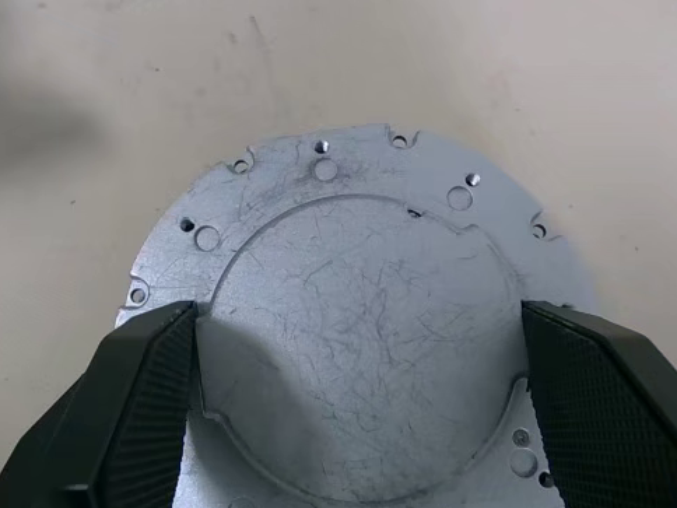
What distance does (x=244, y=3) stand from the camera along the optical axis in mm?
154

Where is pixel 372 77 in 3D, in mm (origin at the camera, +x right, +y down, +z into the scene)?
(9, -49, 154)

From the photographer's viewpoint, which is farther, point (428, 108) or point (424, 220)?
point (428, 108)

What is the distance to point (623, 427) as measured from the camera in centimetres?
7.1

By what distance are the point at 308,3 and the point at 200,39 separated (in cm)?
3.2

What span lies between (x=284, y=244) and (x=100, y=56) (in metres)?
0.090

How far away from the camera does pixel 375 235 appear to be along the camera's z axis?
4.00 inches

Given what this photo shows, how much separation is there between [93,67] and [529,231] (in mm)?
119

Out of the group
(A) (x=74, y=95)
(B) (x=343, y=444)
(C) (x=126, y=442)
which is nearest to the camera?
(C) (x=126, y=442)

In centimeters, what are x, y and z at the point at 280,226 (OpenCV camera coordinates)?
(-1.1, -0.5, 10.1)

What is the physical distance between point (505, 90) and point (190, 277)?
0.345 ft

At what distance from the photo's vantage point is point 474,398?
9.8cm

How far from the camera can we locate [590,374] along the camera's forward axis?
78 millimetres

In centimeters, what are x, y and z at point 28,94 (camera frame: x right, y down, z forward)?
(-8.3, -4.3, 14.1)

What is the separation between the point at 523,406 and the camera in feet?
0.325

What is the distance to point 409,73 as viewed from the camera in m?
0.155

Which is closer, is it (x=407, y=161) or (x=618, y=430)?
(x=618, y=430)

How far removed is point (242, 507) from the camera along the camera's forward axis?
9.2 centimetres

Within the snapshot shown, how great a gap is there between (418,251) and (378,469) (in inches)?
1.53

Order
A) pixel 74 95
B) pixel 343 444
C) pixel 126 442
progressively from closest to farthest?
pixel 126 442
pixel 343 444
pixel 74 95

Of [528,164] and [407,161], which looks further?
[528,164]

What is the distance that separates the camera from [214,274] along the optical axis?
9.9cm
